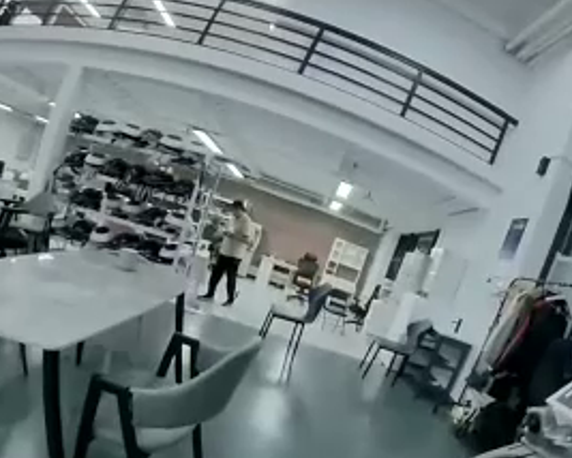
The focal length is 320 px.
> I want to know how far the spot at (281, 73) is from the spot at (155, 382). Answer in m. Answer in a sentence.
As the crow flies, the spot at (281, 73) to the spot at (155, 382) is 3.27 metres.
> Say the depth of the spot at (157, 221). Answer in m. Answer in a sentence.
In this image, the depth of the spot at (157, 221) is roughly 3.81 metres.
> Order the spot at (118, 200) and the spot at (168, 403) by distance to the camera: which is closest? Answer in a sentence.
The nearer to the camera, of the spot at (118, 200) and the spot at (168, 403), is the spot at (168, 403).
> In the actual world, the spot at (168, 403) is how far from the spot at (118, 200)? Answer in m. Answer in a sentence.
Measured in 3D, the distance from the spot at (168, 403) to the spot at (118, 200) is 3.63 metres.
